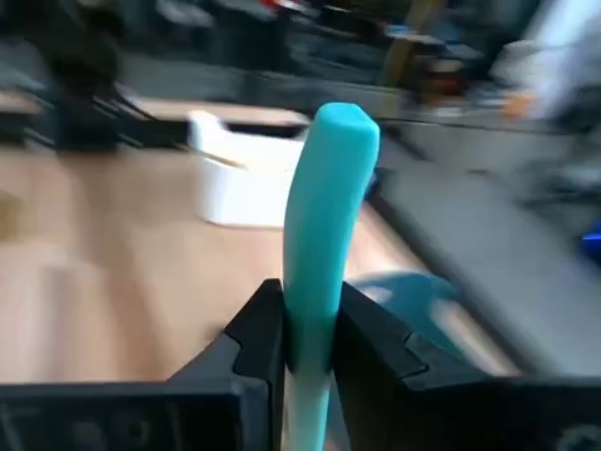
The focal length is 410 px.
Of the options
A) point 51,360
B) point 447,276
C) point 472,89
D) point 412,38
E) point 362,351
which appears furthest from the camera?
point 472,89

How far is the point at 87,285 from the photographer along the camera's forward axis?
0.35m

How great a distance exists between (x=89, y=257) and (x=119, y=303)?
0.07 meters

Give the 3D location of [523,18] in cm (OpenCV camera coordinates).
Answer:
(222.0, -207.0, 420.1)

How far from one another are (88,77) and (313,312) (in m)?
0.51

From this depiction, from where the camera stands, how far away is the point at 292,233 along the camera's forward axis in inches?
3.23

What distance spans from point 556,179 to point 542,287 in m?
1.74

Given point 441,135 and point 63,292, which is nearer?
point 63,292

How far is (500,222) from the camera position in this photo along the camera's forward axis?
2721mm

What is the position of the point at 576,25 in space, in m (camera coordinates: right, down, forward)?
(2.584, -1.879, 3.993)

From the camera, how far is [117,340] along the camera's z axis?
31.3 cm

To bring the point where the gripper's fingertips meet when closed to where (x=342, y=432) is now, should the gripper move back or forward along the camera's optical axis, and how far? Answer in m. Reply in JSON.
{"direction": "forward", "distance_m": 0.177}

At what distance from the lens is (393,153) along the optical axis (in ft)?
10.32

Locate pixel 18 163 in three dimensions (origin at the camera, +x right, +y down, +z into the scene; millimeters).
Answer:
(-330, -73, 451)

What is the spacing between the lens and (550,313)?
205.3cm

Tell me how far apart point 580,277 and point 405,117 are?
75.07 inches

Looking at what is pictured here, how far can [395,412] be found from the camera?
0.204ft

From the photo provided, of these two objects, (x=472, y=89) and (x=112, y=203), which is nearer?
(x=112, y=203)

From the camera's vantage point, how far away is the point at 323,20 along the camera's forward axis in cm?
208.0

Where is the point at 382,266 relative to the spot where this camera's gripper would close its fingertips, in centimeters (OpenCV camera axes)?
(9.4, 3.0, 38.7)

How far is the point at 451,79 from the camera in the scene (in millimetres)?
4328

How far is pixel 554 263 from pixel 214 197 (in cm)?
257.5

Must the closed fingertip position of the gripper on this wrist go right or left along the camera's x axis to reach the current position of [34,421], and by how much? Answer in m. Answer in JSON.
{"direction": "left", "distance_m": 0.026}

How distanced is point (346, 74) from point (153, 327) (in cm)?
352.7

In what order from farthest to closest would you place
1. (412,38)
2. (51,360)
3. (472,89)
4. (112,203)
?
(472,89) → (412,38) → (112,203) → (51,360)

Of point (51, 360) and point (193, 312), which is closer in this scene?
point (51, 360)

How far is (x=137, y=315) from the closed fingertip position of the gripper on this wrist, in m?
0.28
